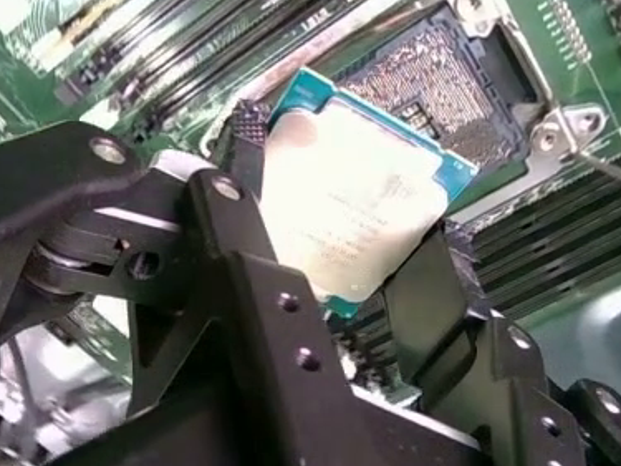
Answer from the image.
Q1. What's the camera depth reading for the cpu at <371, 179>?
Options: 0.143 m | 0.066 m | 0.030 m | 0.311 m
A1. 0.143 m

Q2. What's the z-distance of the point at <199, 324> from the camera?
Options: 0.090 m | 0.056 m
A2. 0.090 m

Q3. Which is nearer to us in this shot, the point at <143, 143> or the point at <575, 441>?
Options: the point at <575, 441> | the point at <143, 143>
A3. the point at <575, 441>

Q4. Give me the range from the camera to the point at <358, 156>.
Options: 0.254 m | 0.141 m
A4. 0.141 m

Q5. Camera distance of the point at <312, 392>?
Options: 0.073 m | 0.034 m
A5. 0.073 m

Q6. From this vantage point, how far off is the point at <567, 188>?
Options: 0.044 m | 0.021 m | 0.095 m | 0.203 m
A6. 0.203 m

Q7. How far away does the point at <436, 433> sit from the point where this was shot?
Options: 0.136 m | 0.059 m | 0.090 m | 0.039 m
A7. 0.090 m

